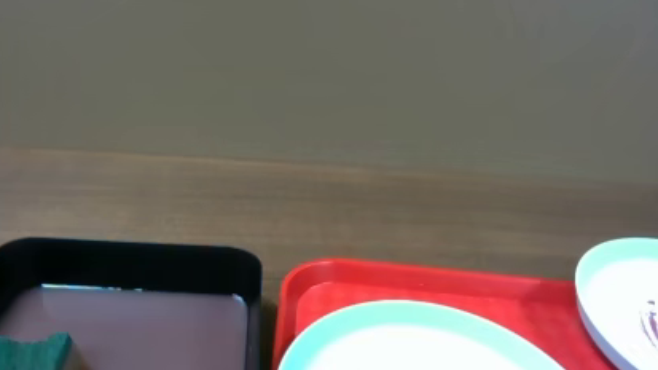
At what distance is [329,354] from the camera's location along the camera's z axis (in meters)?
0.325

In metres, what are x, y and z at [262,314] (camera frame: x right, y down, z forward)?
(-0.049, 0.094, 0.368)

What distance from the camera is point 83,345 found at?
31.3 cm

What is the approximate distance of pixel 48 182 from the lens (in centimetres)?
50.5

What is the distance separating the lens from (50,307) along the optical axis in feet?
1.112

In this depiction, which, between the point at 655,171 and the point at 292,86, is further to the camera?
the point at 655,171

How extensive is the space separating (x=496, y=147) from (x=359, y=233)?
242mm

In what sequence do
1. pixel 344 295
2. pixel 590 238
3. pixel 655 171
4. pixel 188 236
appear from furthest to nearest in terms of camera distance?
pixel 655 171
pixel 590 238
pixel 188 236
pixel 344 295

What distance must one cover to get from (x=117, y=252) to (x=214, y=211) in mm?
146

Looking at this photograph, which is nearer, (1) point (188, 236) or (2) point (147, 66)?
(1) point (188, 236)

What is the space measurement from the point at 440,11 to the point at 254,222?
292 mm

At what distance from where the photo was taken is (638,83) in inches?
24.28

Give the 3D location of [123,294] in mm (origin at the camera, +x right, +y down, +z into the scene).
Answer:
(-150, 79, 361)

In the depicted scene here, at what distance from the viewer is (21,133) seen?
1.865ft

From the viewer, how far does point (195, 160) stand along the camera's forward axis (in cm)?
59.0

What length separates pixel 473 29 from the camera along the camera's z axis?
570 millimetres

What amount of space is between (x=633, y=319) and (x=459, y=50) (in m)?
0.320

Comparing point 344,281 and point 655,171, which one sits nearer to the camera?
point 344,281

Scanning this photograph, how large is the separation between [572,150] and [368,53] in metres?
0.279

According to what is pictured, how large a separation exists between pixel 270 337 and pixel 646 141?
54.0 cm

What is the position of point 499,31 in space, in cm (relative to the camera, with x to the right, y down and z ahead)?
(17.8, -16.1, 57.4)

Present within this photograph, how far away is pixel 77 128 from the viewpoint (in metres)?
0.572

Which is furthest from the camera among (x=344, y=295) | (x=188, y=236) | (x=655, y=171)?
(x=655, y=171)
